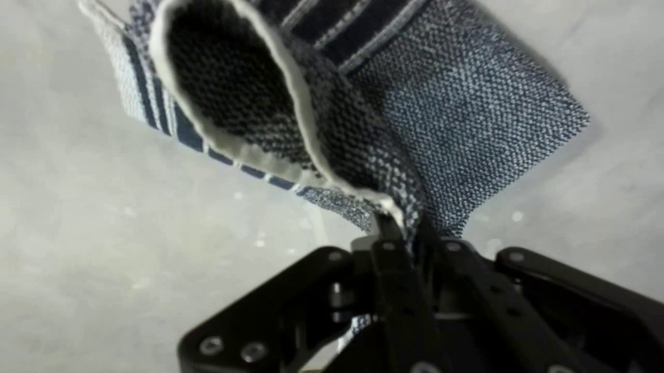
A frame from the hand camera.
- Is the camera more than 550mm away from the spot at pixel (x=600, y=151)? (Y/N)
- N
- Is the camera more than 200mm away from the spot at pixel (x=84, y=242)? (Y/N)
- Y
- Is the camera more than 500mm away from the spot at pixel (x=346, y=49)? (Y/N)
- N
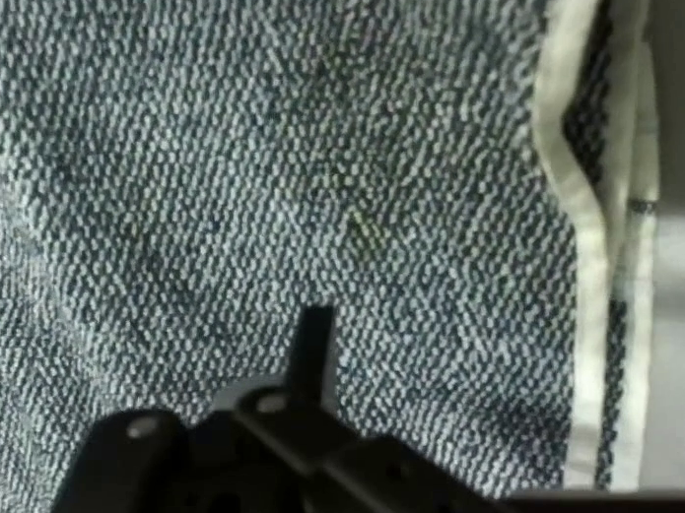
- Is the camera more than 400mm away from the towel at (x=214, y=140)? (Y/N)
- N
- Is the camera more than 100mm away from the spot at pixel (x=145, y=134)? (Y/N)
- Y
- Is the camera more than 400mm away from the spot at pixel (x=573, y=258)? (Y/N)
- N
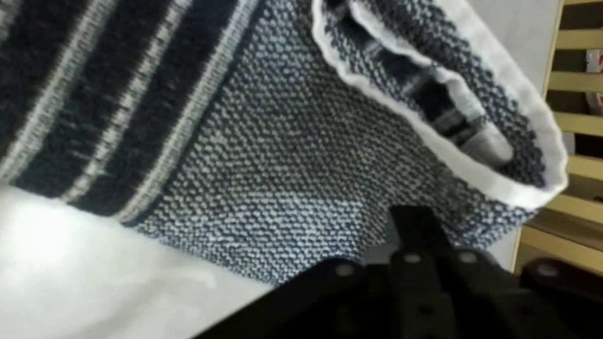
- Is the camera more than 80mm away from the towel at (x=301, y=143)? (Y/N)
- Y
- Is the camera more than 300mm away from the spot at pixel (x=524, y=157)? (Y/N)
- N
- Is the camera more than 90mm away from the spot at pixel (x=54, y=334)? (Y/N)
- Y
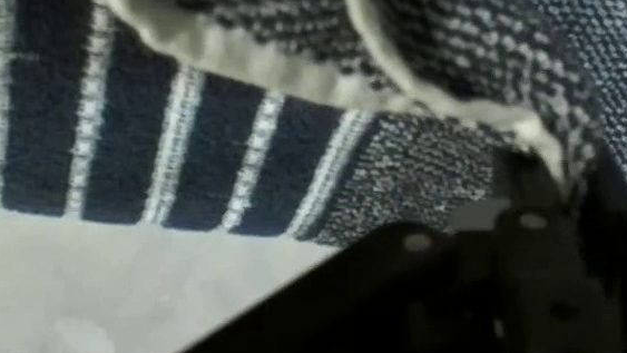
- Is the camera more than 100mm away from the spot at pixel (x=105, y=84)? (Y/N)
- Y
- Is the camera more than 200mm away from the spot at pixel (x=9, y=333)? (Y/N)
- Y
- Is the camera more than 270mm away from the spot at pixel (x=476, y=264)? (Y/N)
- N
